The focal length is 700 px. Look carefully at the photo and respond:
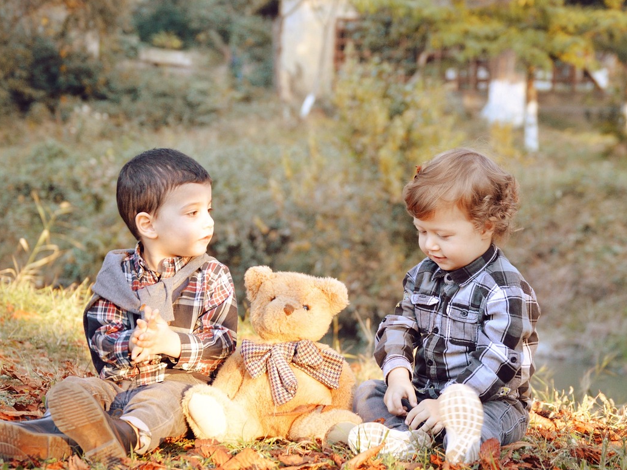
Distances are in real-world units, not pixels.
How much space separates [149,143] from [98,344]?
11.7 metres

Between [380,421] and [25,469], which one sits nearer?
[25,469]

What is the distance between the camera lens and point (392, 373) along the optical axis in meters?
2.76

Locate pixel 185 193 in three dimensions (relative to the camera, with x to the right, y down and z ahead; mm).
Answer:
(-502, -163, 2746)

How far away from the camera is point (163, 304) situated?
8.98 ft

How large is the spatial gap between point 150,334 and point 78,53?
1600 cm

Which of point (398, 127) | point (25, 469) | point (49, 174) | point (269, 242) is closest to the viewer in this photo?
point (25, 469)

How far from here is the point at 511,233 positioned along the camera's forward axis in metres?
2.98

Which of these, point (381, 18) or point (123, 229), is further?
point (381, 18)

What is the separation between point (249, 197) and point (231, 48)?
13885 mm

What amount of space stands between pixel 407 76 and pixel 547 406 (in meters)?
15.1

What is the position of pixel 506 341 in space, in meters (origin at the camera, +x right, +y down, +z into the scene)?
(0.72, 0.39, 2.59)

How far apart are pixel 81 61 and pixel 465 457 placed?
16578 millimetres

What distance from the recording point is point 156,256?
111 inches

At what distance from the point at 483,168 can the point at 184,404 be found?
1.45m

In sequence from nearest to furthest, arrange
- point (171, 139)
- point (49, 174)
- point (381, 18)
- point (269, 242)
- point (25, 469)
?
point (25, 469)
point (269, 242)
point (49, 174)
point (171, 139)
point (381, 18)

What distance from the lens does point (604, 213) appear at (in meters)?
9.96

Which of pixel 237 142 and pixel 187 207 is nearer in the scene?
pixel 187 207

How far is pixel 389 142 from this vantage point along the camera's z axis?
23.6 feet

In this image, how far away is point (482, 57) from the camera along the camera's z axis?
55.2ft

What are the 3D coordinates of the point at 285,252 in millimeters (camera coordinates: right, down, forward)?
(-348, 212, 8552)

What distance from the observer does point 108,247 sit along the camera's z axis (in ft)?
27.2

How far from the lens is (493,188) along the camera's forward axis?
2.69 metres
